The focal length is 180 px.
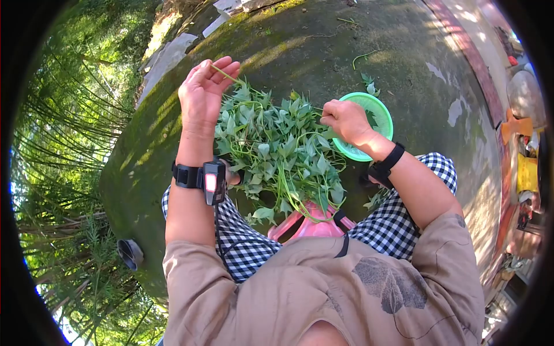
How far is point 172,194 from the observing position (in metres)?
0.26

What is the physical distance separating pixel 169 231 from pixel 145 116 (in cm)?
100.7

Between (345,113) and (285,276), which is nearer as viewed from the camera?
(285,276)

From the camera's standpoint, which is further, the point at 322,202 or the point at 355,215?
the point at 355,215

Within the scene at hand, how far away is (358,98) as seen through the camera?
0.66m

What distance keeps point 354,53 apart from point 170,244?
101.6cm

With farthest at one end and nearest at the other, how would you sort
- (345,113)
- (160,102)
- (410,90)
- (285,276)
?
(160,102) → (410,90) → (345,113) → (285,276)

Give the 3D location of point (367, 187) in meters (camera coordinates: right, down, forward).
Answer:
(0.381, 0.060, 0.741)

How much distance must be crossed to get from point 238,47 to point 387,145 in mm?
877

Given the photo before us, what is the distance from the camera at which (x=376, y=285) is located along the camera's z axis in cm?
18.3

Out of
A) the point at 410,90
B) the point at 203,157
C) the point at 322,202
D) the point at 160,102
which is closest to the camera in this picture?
the point at 203,157

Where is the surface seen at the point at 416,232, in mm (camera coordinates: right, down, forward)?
(289, 126, 292)

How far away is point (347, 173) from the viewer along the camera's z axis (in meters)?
0.74

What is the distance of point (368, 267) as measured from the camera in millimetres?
218

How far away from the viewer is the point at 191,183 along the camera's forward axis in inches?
10.11

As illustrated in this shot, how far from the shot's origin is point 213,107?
26.9 centimetres

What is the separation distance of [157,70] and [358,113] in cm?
212.2

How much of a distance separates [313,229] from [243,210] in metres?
0.43

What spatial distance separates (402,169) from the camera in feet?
0.87

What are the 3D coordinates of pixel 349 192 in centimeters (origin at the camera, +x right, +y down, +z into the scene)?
(30.0, 8.0, 76.8)

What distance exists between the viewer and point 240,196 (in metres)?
0.85

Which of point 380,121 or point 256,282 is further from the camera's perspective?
point 380,121

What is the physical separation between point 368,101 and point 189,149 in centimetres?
72.5
